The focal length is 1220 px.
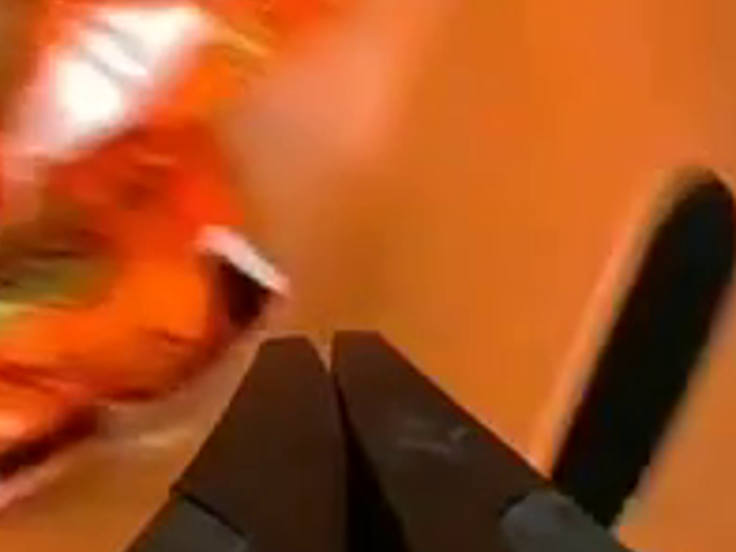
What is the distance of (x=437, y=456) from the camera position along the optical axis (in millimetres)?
83

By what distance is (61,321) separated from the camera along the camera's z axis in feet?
0.603

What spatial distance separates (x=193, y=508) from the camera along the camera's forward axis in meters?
0.073

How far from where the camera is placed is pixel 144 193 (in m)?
0.181

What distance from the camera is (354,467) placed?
0.084 m

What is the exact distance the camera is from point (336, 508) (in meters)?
0.077

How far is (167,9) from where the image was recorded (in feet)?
0.529

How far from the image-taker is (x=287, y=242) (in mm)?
199
